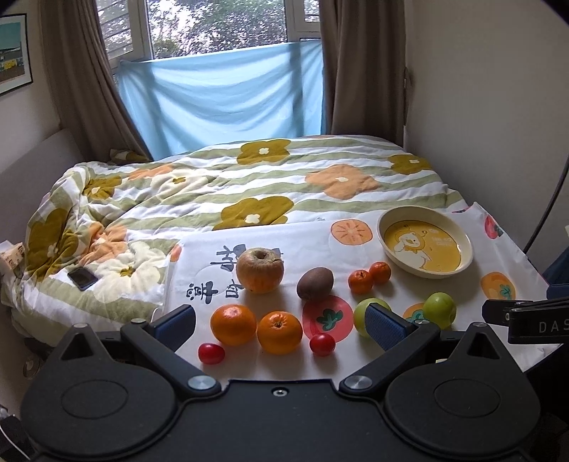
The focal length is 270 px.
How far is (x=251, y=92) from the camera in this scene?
1.477m

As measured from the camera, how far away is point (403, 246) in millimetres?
470

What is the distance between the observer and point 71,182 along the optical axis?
821 millimetres

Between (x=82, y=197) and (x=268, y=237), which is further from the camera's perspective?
(x=82, y=197)

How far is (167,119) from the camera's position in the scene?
58.68 inches

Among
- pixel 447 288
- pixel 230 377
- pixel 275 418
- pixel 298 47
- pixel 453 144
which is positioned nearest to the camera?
pixel 275 418

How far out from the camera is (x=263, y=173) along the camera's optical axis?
44.70 inches

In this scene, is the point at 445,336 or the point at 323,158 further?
the point at 323,158

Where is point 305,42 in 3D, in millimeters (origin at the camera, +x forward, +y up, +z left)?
(1288, 1272, -158)

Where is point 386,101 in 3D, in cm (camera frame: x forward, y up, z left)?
(140.2, 92.0, -67.7)

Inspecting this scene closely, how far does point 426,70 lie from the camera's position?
1.055 meters

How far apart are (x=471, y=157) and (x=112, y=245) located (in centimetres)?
157.5

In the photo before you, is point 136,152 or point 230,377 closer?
point 230,377

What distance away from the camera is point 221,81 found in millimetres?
1402

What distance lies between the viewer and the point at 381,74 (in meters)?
1.288

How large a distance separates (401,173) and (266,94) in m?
1.001

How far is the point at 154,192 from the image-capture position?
42.61 inches

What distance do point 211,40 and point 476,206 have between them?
5.393 feet

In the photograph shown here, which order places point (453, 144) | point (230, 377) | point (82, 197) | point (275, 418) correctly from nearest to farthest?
1. point (275, 418)
2. point (230, 377)
3. point (82, 197)
4. point (453, 144)

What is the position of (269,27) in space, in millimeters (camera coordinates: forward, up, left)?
(1227, 1363, 68)

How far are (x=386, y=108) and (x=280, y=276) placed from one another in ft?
5.091

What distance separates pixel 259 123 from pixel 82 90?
4.068 feet

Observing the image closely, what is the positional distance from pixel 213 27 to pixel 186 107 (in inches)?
22.27
